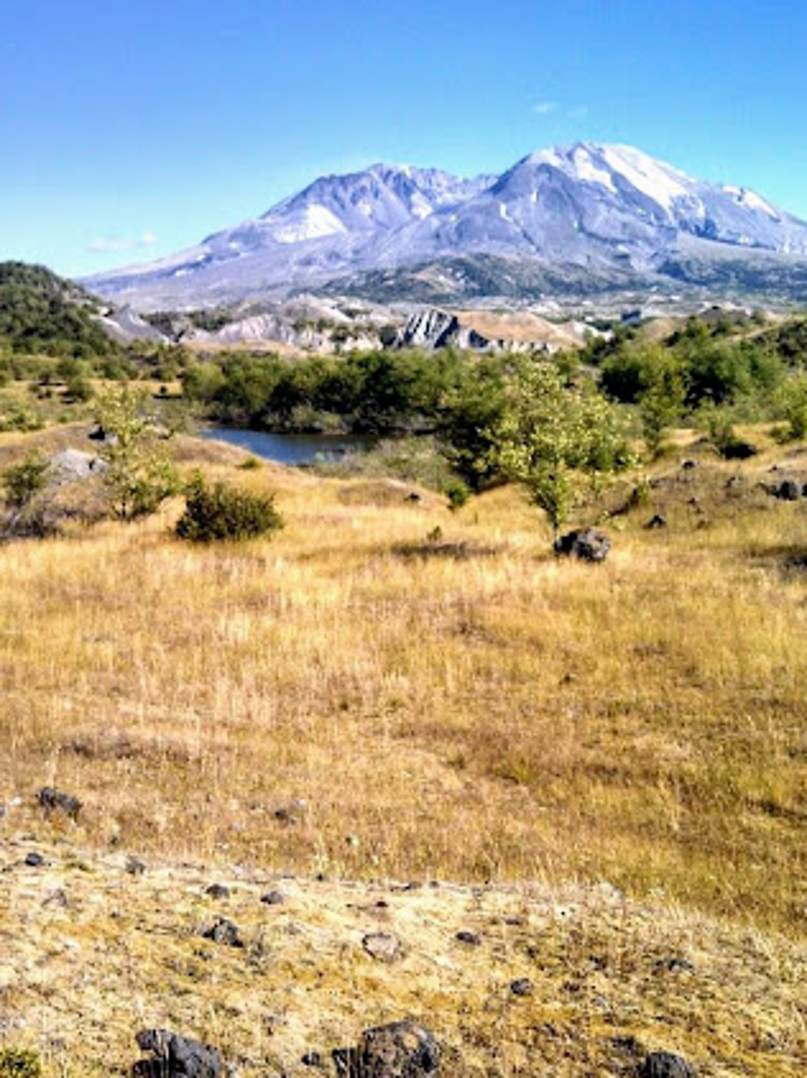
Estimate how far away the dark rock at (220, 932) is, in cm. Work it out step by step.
Opposite edges: (205, 928), (243, 945)
Real span ≈ 21.2 cm
Span in pixels = √((243 − 205)² + (945 − 928)²) = 42 px
Focal length ≈ 870 px
Distance = focal length × real span / span in pixels = 870 × 21.2 / 42 = 439.1 cm
